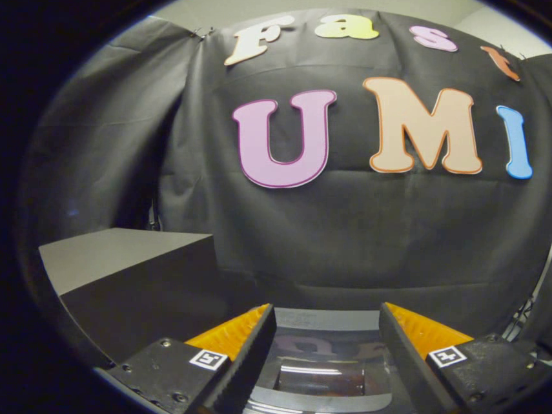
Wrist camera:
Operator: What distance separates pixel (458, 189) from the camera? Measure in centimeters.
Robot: About 39.4 centimeters from the camera.
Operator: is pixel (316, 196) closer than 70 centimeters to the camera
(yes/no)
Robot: yes
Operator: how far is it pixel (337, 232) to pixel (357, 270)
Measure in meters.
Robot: I get 0.135 meters.
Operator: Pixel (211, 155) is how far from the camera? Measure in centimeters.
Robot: I'd say 65.6 centimeters.
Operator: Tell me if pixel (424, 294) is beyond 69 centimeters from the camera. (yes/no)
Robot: no
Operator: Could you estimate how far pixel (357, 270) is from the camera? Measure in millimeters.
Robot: Depth: 521 millimeters.
